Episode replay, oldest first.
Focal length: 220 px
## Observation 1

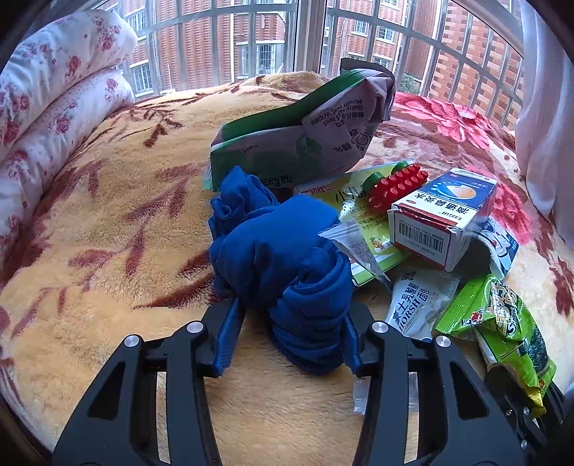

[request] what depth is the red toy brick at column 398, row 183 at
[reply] 14.9 cm, roughly.
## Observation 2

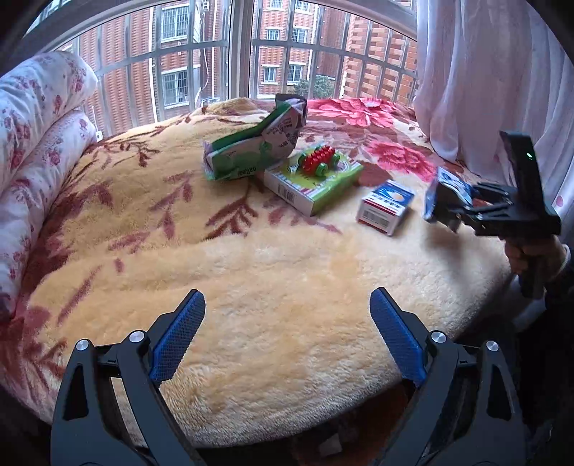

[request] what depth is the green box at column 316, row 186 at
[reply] Estimated at 27.7 cm.
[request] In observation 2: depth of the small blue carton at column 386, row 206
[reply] I'd estimate 24.0 cm.
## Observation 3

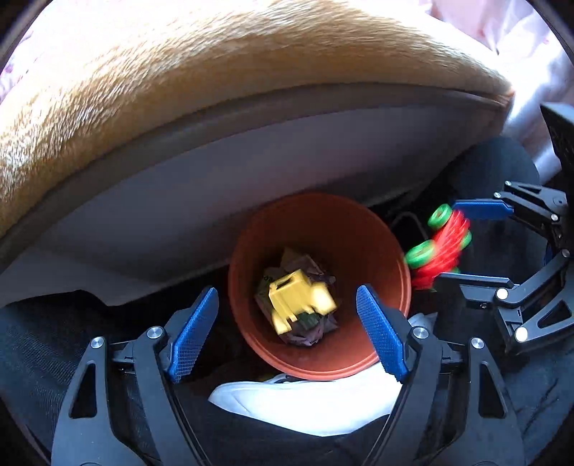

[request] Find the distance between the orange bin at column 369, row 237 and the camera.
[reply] About 31.9 cm.
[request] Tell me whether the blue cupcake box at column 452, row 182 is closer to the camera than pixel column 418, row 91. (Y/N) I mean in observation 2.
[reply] Y
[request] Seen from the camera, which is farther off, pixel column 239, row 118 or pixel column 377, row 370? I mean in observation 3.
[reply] Pixel column 377, row 370 is deeper.
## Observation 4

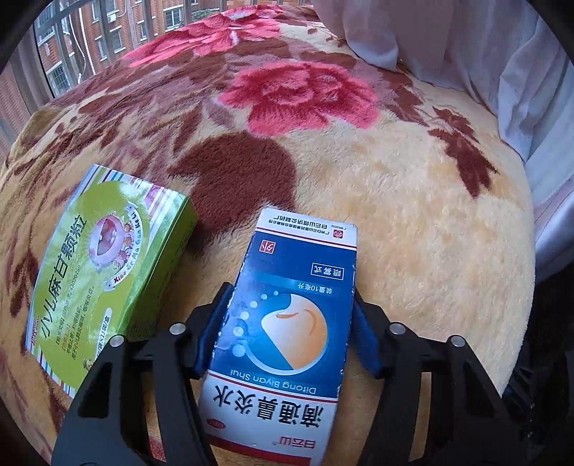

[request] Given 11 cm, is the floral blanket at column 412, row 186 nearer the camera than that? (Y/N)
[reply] N
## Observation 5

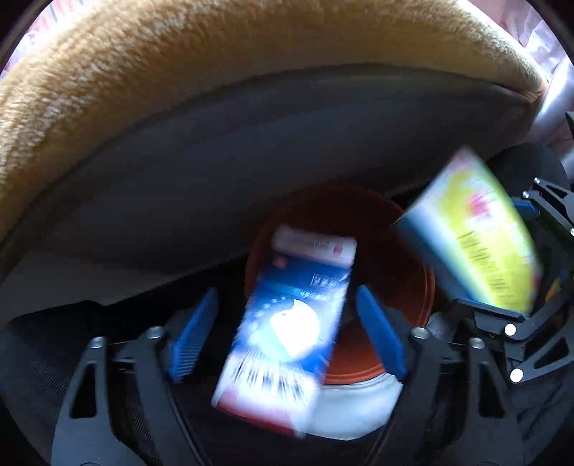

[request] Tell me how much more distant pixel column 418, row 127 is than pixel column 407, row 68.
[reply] I'd say 8.5 cm.
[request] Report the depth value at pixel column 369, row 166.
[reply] About 23.3 cm.
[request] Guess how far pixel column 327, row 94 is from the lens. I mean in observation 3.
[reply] 11.0 cm, roughly.
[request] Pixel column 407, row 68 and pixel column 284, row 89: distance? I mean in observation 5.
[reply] 5.4 cm or so.
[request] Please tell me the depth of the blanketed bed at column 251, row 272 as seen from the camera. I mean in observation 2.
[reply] 18.5 cm or so.
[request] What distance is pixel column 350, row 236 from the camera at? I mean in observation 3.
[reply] Close to 35.5 cm.
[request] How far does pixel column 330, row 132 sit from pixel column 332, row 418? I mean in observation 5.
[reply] I get 27.4 cm.
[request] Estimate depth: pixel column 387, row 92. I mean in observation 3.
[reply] Maybe 12.5 cm.
